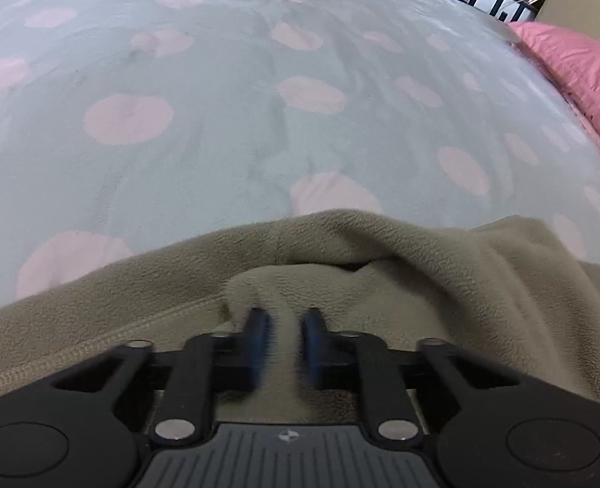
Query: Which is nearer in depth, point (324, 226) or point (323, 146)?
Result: point (324, 226)
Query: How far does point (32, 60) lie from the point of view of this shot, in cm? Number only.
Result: 28.4
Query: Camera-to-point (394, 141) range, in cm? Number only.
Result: 36.1
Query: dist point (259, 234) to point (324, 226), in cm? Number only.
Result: 3.0
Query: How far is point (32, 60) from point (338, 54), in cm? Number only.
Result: 36.9
